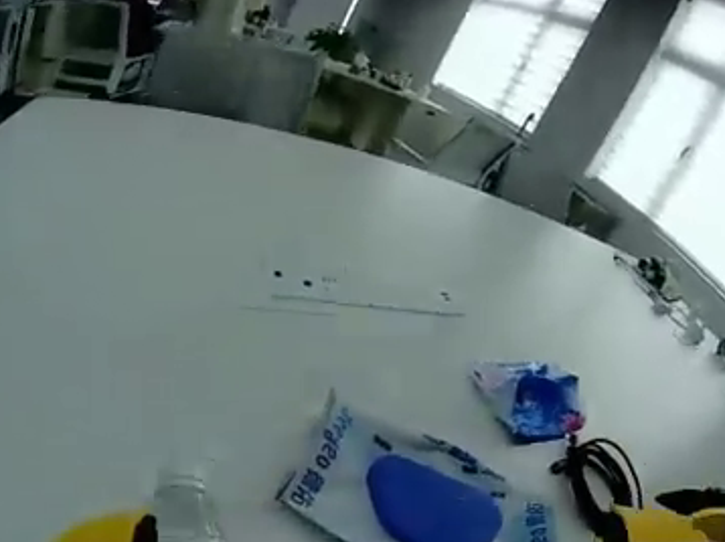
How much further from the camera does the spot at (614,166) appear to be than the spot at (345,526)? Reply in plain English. Subtracting the depth of the spot at (345,526) from that of the spot at (614,166) gives 7.4 ft.
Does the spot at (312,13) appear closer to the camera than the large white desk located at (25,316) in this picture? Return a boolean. false
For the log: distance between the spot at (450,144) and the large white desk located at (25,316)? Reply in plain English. The actual distance between the spot at (450,144) and the large white desk located at (25,316) is close to 6.6 ft.
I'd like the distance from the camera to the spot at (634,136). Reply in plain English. From where the picture was taken, the spot at (634,136) is about 7.7 ft away.
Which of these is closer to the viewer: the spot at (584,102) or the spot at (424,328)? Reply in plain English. From the camera's viewpoint, the closer of the spot at (584,102) and the spot at (424,328) is the spot at (424,328).
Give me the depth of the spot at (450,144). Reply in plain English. From the viewpoint of this photo, the spot at (450,144) is 6.6 ft away.
